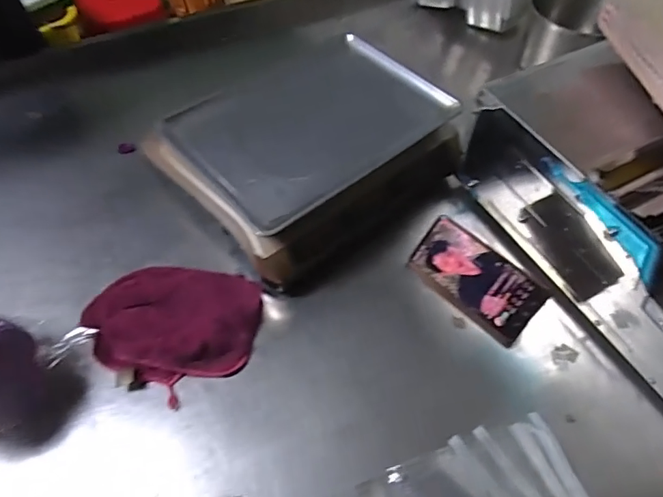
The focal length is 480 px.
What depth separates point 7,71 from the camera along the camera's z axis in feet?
2.80

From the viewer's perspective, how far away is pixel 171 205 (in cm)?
71.3

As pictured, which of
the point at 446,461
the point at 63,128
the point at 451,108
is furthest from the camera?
the point at 63,128

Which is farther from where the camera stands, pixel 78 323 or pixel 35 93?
pixel 35 93

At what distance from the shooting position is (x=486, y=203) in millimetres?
646

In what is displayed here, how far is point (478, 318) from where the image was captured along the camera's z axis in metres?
0.57

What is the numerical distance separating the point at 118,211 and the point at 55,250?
0.318ft

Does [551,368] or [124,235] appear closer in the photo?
[551,368]

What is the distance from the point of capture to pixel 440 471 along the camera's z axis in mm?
471

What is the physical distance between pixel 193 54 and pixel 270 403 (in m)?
0.70

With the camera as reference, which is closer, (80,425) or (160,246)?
(80,425)

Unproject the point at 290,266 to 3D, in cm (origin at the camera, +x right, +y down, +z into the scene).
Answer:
(-4.6, 2.1, 55.1)

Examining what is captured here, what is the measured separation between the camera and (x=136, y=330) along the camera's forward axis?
52.7 cm

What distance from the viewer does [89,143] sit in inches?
31.80

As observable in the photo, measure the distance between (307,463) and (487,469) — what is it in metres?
0.18

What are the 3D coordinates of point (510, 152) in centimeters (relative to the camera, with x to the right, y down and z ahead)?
(21.5, -11.5, 56.1)

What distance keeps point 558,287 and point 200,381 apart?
44.3 centimetres

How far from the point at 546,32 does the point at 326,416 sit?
72.1 cm

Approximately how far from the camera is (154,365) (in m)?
0.53

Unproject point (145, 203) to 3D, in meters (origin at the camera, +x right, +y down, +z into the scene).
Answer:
(-0.273, -0.066, 0.719)

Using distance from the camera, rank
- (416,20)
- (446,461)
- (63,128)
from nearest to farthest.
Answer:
(446,461) → (63,128) → (416,20)

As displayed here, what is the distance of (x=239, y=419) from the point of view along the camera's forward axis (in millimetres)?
512

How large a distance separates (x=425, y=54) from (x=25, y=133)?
30.22 inches
